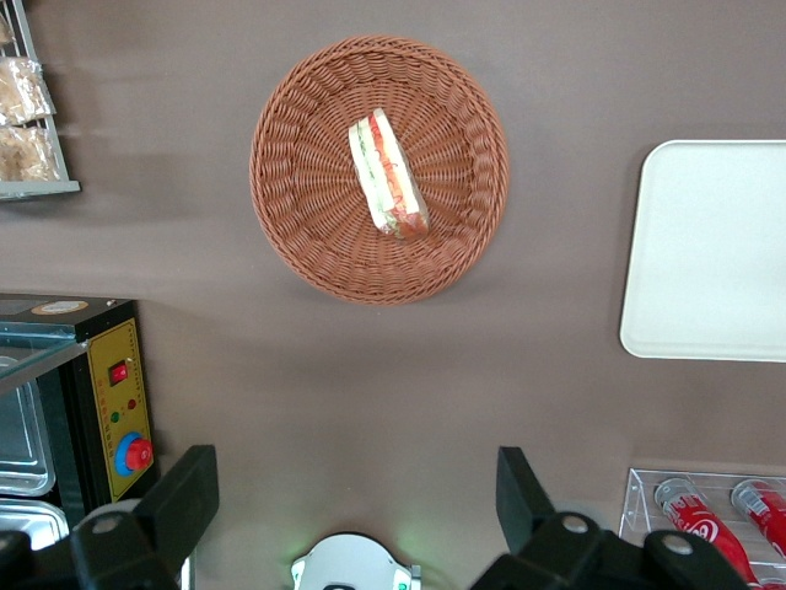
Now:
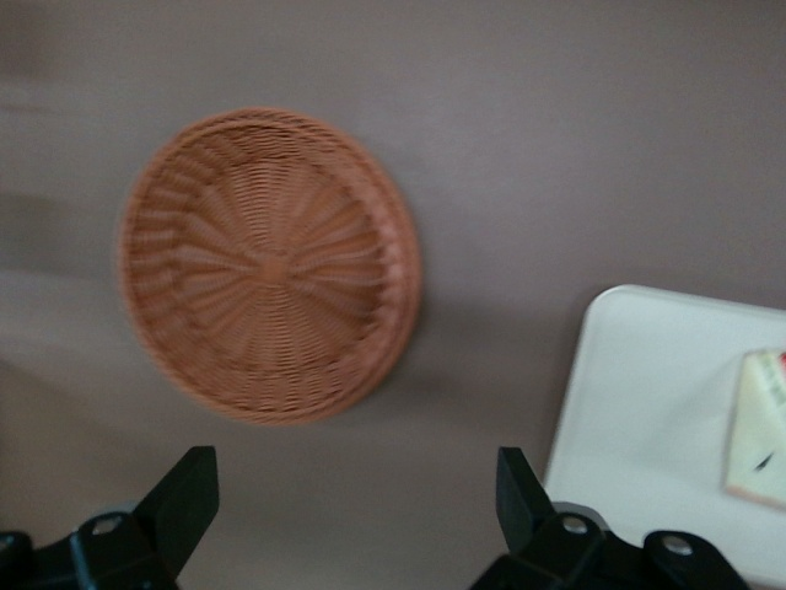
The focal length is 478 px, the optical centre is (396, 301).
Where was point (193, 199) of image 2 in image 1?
[300, 129]
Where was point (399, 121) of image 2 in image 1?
[466, 32]
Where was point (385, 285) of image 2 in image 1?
[476, 173]
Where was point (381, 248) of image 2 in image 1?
[469, 142]
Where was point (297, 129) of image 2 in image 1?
[393, 49]
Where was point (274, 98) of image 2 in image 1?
[355, 30]
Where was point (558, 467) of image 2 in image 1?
[629, 303]
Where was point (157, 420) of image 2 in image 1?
[291, 327]
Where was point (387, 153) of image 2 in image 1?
[459, 62]
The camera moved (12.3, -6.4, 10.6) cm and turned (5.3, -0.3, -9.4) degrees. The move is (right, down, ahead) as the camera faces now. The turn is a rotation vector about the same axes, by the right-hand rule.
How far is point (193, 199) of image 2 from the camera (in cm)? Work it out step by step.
Match in image 1: (300, 129)
Lens distortion: small
With the camera's turn undone = (300, 129) rotated by (-5.3, 0.3, 9.4) degrees = (330, 165)
Disparity in x = 330 - 193 = 137 px
Pixels from centre = 330 - 396 = -66 px
Depth = (focal length * move right - pixels from centre * move ahead) / disparity = (478 * 12.3 - (-66) * 10.6) / 137 = (5879.4 - (-699.6)) / 137 = 6579 / 137 = 48.0 cm
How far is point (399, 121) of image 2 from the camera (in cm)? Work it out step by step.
Match in image 1: (466, 32)
Lens distortion: small
With the camera's turn undone = (466, 32) rotated by (-5.3, 0.3, 9.4) degrees = (503, 101)
Disparity in x = 503 - 399 = 104 px
Pixels from centre = 503 - 396 = 107 px
Depth = (focal length * move right - pixels from centre * move ahead) / disparity = (478 * 12.3 - 107 * 10.6) / 104 = (5879.4 - 1134.2) / 104 = 4745.2 / 104 = 45.6 cm
